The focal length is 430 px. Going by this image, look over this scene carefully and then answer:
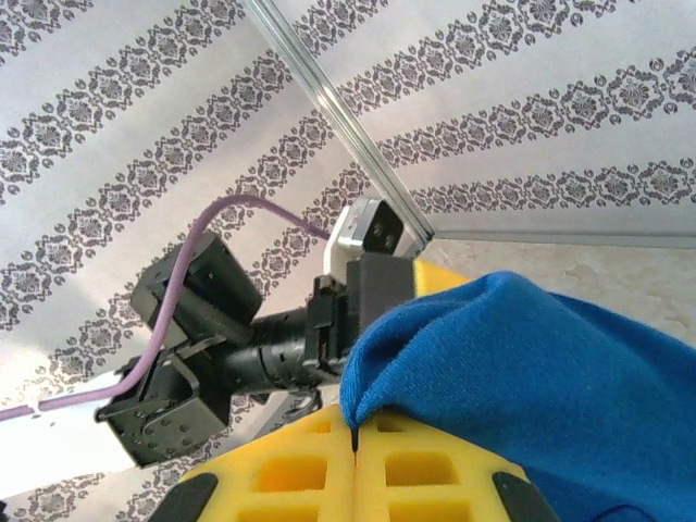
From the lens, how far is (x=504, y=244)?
78.3 centimetres

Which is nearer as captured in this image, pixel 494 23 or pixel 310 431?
pixel 310 431

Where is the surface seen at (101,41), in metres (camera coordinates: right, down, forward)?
(-0.385, -0.350, 0.661)

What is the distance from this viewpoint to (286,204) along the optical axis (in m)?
0.849

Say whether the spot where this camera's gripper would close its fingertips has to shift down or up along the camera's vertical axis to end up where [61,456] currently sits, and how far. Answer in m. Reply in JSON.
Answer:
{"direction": "down", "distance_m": 0.100}

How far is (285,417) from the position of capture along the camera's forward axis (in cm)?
83.3

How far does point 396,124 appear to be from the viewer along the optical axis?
31.92 inches

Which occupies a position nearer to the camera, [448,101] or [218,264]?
[218,264]

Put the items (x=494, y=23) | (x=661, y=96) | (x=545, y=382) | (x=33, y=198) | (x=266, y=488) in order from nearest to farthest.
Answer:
(x=266, y=488), (x=545, y=382), (x=661, y=96), (x=494, y=23), (x=33, y=198)

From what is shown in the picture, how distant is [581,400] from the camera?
0.099 m

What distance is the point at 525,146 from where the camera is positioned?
653 mm

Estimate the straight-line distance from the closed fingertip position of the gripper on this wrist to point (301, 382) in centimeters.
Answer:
19.5

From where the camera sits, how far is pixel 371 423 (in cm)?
8.0

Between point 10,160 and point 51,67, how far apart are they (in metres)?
0.151

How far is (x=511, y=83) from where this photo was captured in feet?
1.929

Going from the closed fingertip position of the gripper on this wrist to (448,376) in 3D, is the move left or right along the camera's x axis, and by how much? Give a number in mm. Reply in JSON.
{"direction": "right", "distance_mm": 20}

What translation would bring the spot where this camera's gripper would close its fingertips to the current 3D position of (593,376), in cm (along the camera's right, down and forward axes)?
(5.8, -0.9, 0.8)

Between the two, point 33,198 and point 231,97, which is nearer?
point 33,198

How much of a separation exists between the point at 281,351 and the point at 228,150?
593 millimetres

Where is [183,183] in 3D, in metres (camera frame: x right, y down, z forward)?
(-0.289, -0.144, 0.746)

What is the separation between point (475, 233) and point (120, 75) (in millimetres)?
700

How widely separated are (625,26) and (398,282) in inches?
17.24

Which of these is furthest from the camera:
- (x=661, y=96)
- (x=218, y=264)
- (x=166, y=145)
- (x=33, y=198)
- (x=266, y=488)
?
(x=166, y=145)

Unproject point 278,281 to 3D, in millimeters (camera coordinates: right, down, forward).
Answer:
(-139, 31, 857)

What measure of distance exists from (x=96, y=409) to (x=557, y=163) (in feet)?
2.133

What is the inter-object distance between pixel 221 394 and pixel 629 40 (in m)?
0.539

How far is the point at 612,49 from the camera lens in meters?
0.474
